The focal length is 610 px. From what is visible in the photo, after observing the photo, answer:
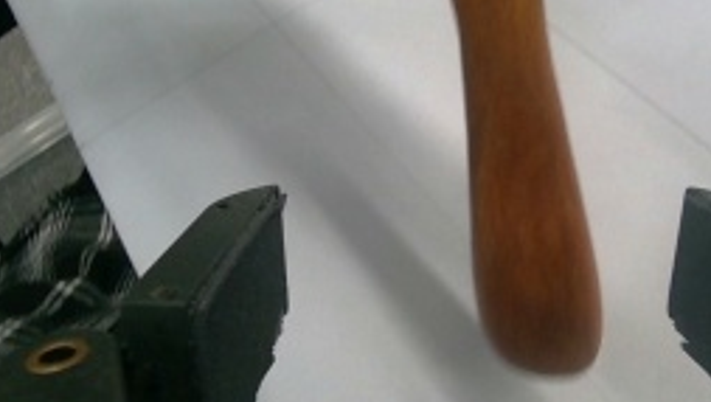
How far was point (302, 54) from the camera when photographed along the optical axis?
289 mm

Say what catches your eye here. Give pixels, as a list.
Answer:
- handle [524, 212]

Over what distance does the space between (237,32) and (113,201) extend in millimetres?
100

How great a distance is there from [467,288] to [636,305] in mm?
57

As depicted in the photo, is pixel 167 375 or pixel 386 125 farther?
pixel 386 125

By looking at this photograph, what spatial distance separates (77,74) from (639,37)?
26.8 cm

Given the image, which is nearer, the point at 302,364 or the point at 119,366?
the point at 119,366

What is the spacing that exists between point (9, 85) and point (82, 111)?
1.201 m

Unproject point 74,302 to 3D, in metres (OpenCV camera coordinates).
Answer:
(-0.129, 0.047, 0.300)

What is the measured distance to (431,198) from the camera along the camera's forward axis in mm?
234

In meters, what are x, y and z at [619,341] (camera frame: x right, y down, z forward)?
(0.086, 0.046, 0.190)

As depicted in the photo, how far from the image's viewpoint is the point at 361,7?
29.5cm

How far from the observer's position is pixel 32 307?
29.6 centimetres

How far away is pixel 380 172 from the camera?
0.246 meters

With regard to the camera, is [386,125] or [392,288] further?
[386,125]

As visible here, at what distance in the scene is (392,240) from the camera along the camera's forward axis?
0.230 meters

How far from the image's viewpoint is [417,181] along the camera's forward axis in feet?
0.787

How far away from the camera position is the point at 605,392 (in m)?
0.184
